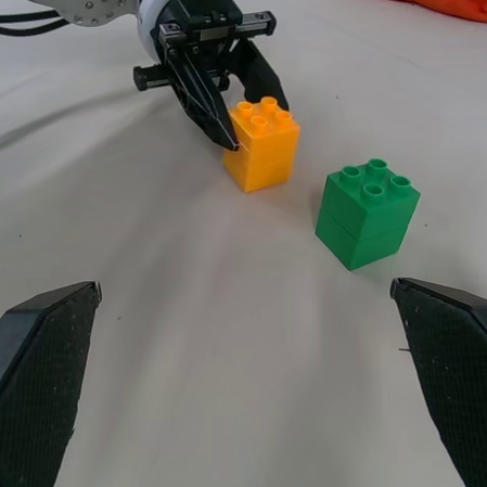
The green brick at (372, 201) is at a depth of 19.1 cm.
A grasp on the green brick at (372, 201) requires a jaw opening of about 4.3 cm.
